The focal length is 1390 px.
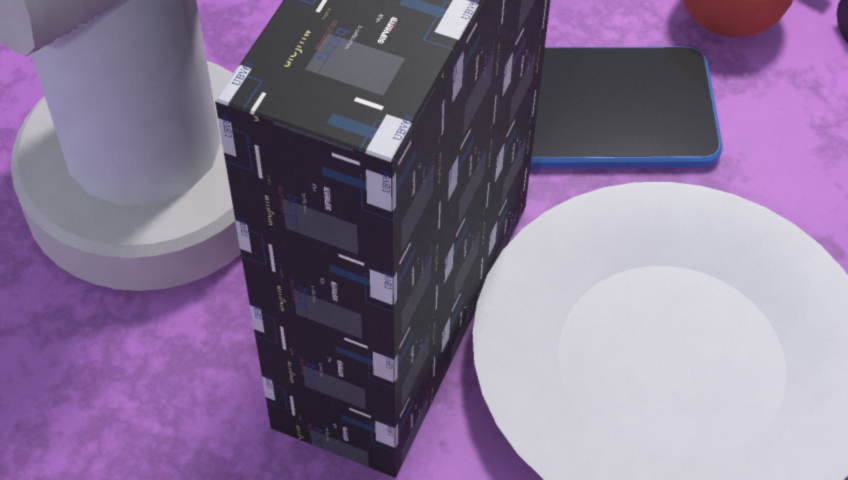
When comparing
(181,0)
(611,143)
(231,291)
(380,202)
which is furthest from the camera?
(611,143)

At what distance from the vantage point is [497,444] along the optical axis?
60.1 cm

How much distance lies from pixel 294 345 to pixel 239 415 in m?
0.09

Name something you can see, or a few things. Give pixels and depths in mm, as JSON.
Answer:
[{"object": "plate", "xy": [667, 340], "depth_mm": 627}]

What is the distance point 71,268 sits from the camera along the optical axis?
0.64m

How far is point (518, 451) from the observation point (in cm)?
57.9

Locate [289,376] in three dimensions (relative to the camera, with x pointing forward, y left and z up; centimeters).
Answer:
(55.5, 5.4, -5.5)

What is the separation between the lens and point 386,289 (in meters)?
0.47

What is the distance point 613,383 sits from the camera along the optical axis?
2.015ft

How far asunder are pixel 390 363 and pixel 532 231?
0.15m

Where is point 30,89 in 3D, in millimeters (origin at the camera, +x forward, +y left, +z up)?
(714, 203, 78)

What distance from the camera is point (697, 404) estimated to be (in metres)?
0.61

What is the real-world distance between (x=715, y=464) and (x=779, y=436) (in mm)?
32

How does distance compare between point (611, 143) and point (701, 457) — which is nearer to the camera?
point (701, 457)

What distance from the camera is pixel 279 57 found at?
1.427ft

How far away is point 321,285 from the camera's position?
1.599ft

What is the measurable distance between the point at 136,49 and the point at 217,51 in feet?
0.60

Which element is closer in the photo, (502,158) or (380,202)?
(380,202)
